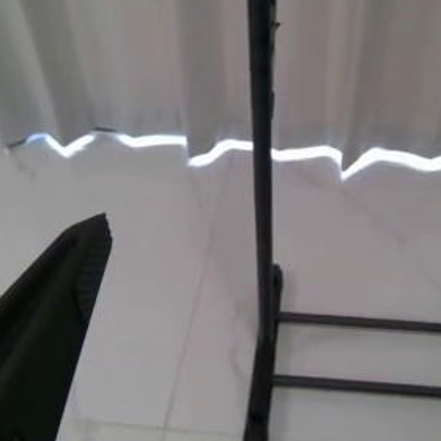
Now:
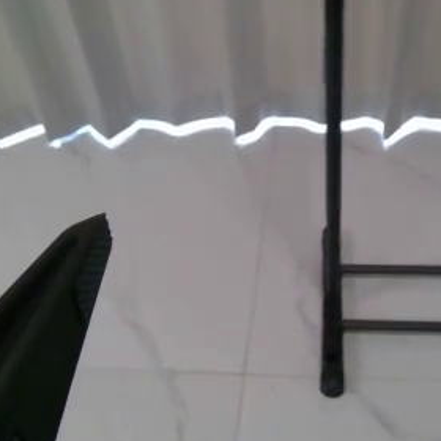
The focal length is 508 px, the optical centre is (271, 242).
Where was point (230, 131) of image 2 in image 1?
[184, 151]
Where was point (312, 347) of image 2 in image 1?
[240, 400]
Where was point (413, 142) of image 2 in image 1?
[371, 174]
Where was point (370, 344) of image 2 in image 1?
[300, 402]
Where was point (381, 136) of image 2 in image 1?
[339, 166]
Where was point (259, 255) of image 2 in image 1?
[197, 294]
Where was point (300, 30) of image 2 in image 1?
hidden
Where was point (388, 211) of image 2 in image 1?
[335, 252]
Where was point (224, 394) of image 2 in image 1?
out of view
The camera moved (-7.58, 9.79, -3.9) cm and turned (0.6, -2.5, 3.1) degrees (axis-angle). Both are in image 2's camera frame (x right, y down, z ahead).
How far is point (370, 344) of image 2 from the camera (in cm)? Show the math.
Same point in image 1: (300, 402)
Lens distortion: small
Without the rotation = (300, 402) rotated by (-0.6, 2.5, -3.1) degrees = (331, 406)
Parallax in y = 406 - 344 = 62 px
Pixels from centre = 406 - 242 = 164 px
Depth = (focal length * move down - pixels from centre * move ahead) / parallax = (508 * 9.79 - 164 * (-3.9)) / 62 = (4973.32 - (-639.6)) / 62 = 5612.92 / 62 = 90.5 cm
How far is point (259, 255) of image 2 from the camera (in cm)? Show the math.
Same point in image 1: (197, 294)
Lens distortion: small
Without the rotation = (197, 294) rotated by (-0.6, 2.5, -3.1) degrees = (222, 302)
Parallax in y = 302 - 255 = 47 px
Pixels from centre = 302 - 242 = 60 px
Depth = (focal length * move down - pixels from centre * move ahead) / parallax = (508 * 9.79 - 60 * (-3.9)) / 47 = (4973.32 - (-234)) / 47 = 5207.32 / 47 = 110.8 cm
